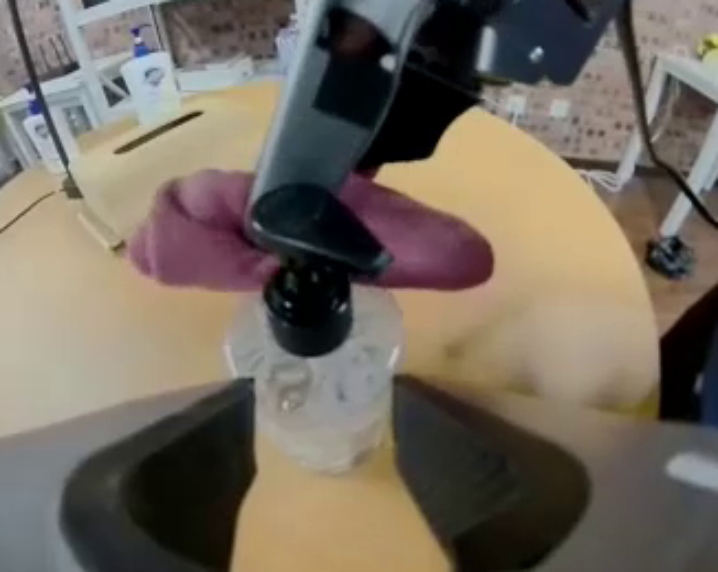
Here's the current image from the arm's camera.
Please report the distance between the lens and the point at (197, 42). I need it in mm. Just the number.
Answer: 1214
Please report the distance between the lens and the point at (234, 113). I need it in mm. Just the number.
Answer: 346
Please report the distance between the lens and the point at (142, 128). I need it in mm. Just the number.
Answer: 327
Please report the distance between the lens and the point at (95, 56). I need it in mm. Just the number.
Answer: 1230
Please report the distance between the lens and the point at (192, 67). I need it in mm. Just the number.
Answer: 983
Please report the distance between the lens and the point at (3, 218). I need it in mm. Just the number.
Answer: 338
